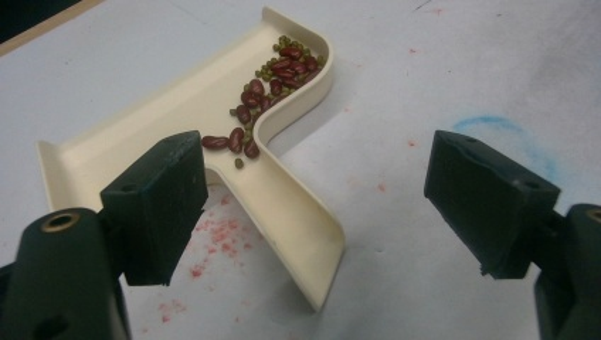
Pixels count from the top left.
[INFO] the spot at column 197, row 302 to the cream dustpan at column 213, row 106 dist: 119 millimetres
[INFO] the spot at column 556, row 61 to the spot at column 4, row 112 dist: 381 millimetres
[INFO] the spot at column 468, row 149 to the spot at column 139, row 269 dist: 92 millimetres
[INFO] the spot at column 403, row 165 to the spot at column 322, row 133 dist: 46 millimetres
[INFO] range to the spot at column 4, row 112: 243 millimetres
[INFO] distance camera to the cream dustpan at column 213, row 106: 198 millimetres
